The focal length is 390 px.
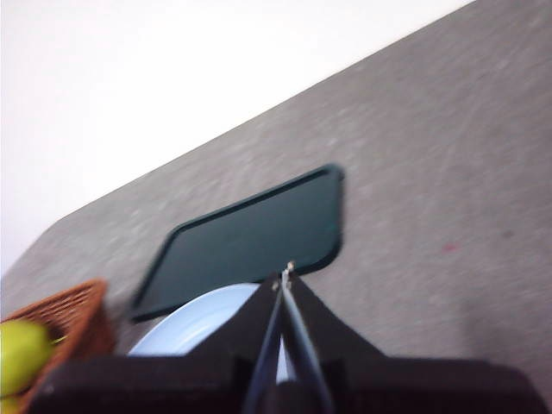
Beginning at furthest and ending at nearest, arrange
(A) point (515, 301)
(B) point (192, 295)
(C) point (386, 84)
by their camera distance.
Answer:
(C) point (386, 84), (B) point (192, 295), (A) point (515, 301)

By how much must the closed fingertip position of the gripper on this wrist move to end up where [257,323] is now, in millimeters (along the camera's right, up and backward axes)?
(-7, 2, 31)

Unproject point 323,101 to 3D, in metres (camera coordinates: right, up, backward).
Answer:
(0.069, 0.175, -0.651)

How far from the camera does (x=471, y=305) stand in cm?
23.9

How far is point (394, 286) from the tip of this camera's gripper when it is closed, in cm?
17.9

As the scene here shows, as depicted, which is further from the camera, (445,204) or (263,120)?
(263,120)

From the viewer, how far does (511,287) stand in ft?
0.764

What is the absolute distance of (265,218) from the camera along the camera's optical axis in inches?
17.34

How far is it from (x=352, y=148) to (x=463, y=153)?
0.142m

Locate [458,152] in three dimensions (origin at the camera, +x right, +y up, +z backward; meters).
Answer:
(0.160, 0.049, -0.357)

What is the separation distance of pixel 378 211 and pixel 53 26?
2.466 feet

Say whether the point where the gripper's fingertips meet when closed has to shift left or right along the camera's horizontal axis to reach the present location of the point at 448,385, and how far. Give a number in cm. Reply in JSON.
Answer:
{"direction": "right", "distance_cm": 2.2}

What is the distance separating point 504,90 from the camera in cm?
39.3

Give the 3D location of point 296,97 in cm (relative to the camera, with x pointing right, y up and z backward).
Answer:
(2.6, 21.2, -75.8)

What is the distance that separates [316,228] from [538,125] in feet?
0.680

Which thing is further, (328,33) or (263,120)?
(263,120)

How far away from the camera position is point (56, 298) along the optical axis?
0.434 meters

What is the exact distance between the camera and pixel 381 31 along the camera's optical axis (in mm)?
684

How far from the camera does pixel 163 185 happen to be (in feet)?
2.545

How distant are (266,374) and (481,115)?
37.3cm

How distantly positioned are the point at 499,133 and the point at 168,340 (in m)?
0.348

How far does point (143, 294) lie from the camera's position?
0.463 metres

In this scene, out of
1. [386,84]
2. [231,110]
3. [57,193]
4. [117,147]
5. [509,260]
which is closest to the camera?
[509,260]

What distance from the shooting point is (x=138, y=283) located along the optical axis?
1.655 ft

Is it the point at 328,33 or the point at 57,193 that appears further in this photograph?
the point at 57,193

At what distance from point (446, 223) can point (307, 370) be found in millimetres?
246

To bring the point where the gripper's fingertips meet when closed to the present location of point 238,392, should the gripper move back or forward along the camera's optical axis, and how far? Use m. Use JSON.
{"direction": "back", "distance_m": 0.061}
